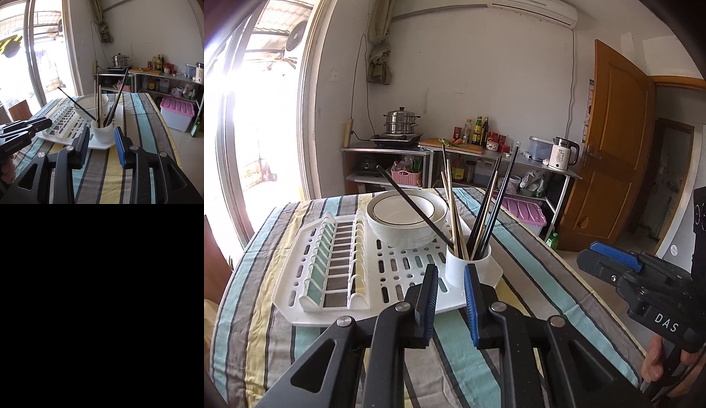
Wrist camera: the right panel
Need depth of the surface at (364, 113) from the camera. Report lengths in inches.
About 54.9 in from the camera.
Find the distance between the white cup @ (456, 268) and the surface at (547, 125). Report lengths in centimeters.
Around 169.2 cm, point to point.
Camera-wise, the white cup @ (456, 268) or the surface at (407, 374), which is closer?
The nearer one is the surface at (407, 374).
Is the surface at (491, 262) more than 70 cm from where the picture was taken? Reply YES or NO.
NO
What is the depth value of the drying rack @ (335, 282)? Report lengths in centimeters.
26.3 cm, roughly.
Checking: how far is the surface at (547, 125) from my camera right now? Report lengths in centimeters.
Somewhere near 142.1 cm.
